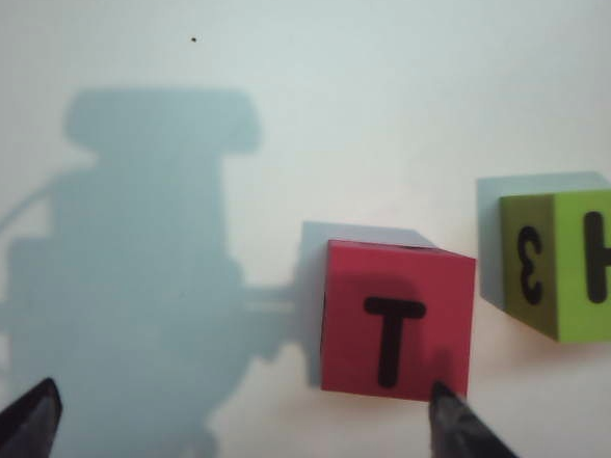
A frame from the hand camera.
fingertips nearer the green block near column 558, row 266 or the red block near column 398, row 324: The red block.
